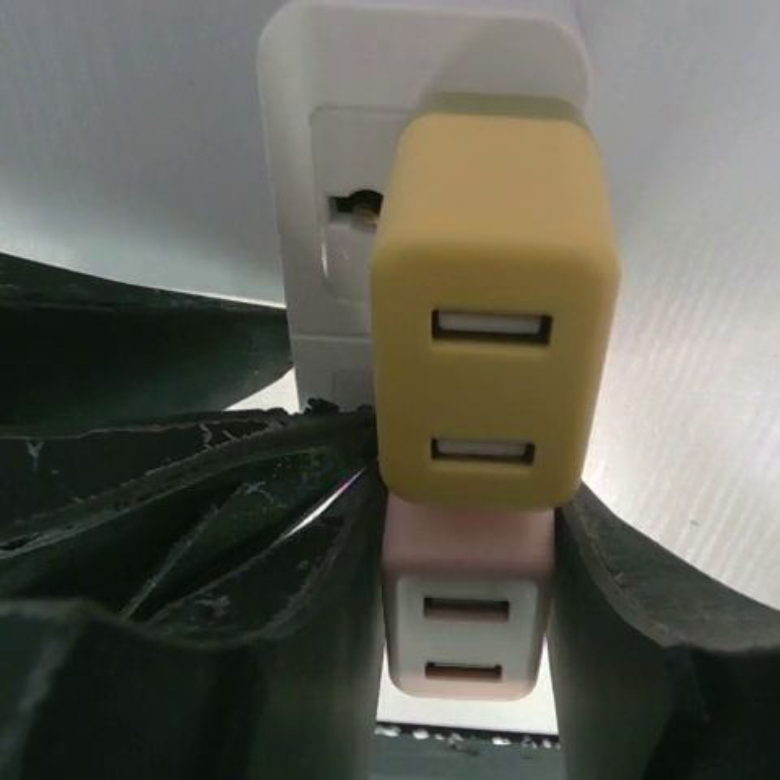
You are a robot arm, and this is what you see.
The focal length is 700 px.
The span of the yellow plug along its longest direction is 5.7 cm.
From the lens, the yellow plug is about 7.1 cm away.
In reality, the yellow plug is 2.6 cm wide.
